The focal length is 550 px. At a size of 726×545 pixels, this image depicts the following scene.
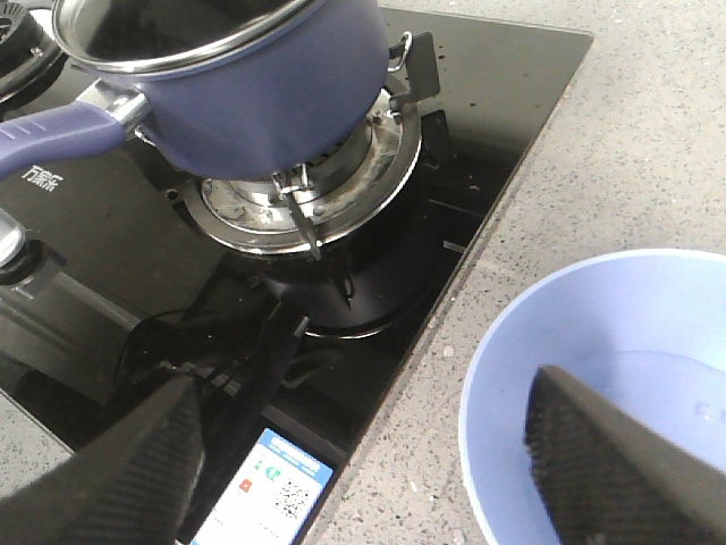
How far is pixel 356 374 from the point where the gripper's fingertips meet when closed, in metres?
0.189

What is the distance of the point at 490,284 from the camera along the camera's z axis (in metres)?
0.317

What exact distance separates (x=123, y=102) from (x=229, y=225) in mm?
122

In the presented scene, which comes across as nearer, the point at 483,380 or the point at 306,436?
the point at 483,380

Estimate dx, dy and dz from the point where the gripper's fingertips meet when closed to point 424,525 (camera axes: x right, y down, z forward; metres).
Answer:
(0.026, 0.090, 0.142)

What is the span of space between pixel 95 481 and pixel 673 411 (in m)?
0.246

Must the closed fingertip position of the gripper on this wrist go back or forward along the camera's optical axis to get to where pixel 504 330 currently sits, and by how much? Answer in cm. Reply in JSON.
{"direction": "forward", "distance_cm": 11.4}

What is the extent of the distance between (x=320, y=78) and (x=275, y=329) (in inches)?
5.74

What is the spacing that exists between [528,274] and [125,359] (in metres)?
0.249

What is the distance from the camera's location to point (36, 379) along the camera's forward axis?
355 mm

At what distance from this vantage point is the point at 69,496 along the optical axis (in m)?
0.072

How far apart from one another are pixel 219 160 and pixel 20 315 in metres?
0.207

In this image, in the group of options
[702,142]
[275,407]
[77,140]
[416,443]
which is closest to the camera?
[77,140]

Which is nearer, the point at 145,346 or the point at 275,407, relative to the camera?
the point at 275,407

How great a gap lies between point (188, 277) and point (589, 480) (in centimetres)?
32.3

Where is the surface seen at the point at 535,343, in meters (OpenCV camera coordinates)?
(0.075, 0.037, 0.246)

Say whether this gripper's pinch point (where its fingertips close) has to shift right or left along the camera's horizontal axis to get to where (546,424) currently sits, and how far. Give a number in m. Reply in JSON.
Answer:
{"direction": "right", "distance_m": 0.033}

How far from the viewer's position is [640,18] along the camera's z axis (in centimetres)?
40.7

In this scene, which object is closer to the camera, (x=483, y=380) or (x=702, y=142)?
(x=483, y=380)

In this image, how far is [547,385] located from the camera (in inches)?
4.08

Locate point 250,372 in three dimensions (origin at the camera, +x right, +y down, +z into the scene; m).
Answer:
(-0.067, 0.064, 0.319)

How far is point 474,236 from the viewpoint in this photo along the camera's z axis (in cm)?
33.5

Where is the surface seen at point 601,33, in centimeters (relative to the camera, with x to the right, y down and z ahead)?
(17.1, -16.6, 40.9)

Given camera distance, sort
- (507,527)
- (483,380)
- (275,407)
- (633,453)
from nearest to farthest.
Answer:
(633,453)
(507,527)
(483,380)
(275,407)

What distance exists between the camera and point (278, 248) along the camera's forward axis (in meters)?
0.354

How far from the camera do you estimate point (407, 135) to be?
1.247ft

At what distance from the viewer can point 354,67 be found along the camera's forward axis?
0.967ft
